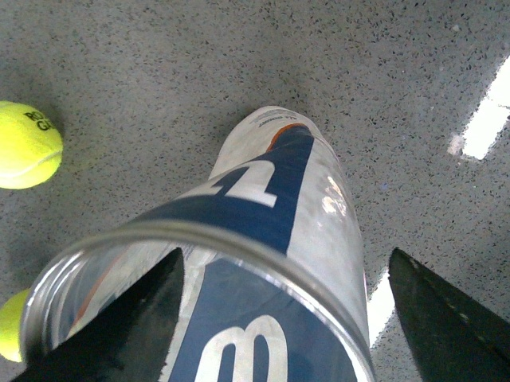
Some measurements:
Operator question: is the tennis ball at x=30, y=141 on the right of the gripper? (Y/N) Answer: N
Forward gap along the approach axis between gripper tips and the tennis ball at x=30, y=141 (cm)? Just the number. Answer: 14.8
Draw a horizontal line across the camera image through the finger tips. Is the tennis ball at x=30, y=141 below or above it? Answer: above
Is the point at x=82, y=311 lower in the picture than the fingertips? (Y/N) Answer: Y
